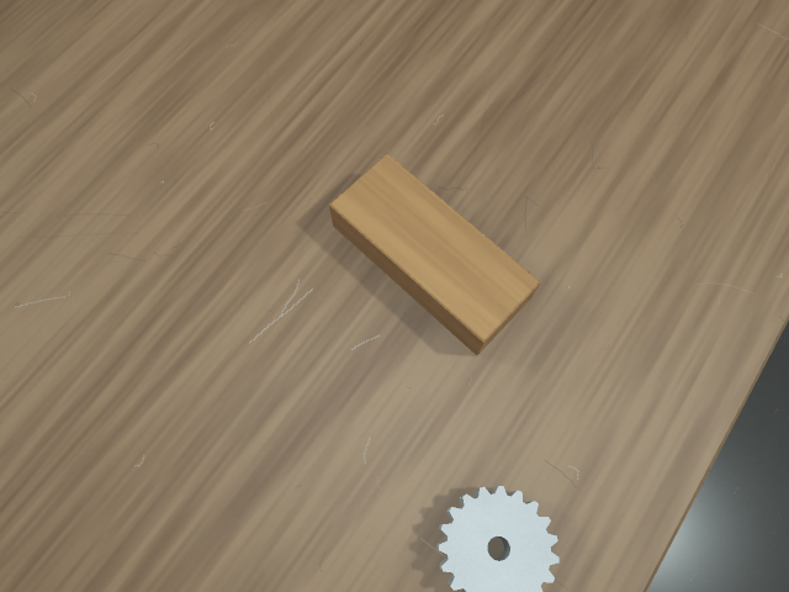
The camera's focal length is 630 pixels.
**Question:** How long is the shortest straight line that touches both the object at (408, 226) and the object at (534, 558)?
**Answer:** 6.0 cm.

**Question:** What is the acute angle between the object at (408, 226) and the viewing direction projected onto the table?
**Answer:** 46°.

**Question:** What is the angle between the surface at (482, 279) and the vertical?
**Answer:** 90°.

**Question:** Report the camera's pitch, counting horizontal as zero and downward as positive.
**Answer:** 70°.

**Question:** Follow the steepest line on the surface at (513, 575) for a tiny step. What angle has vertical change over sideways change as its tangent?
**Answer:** 0°.

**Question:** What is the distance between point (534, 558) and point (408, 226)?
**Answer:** 15.4 cm.

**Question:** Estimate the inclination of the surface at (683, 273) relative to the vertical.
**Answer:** 90°.

